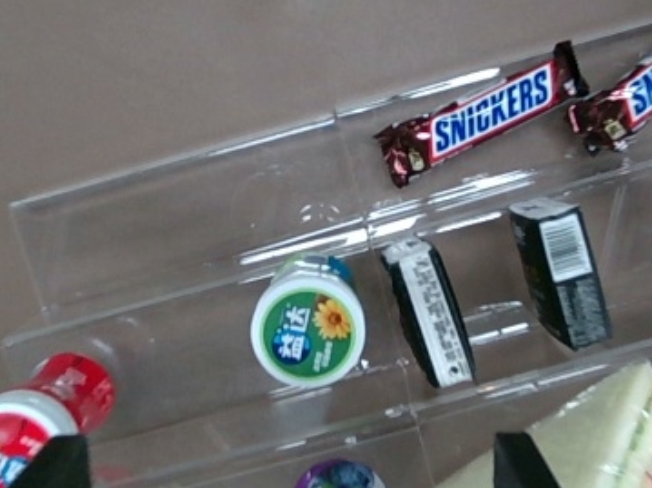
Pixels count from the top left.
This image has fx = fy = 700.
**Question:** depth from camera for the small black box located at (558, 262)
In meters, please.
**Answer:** 0.359 meters.

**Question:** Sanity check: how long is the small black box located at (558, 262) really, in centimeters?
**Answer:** 7.9 centimeters.

